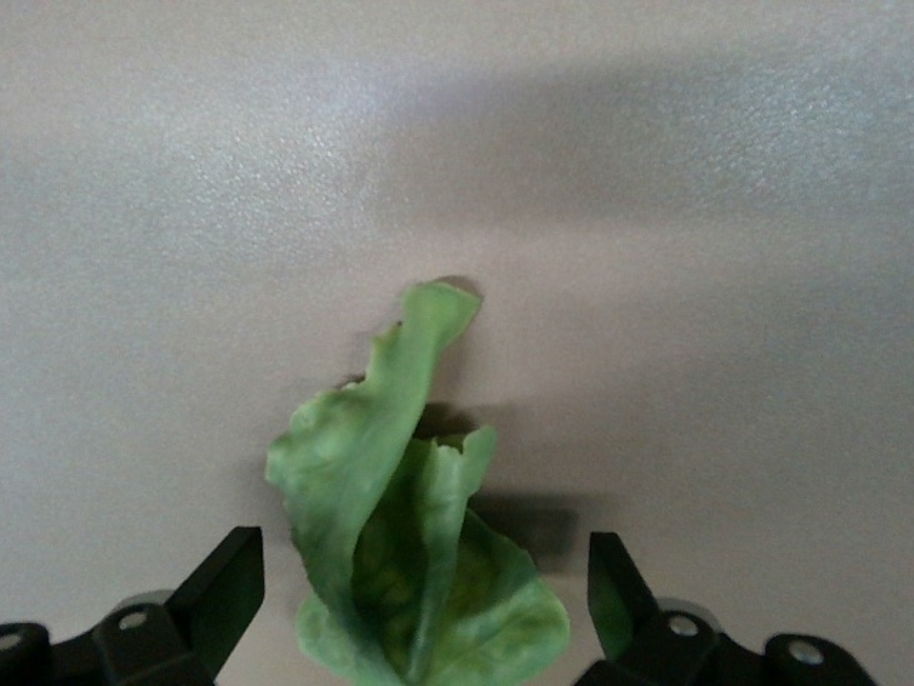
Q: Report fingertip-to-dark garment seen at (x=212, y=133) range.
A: dark garment not visible
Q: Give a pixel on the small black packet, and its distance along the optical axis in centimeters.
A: not visible
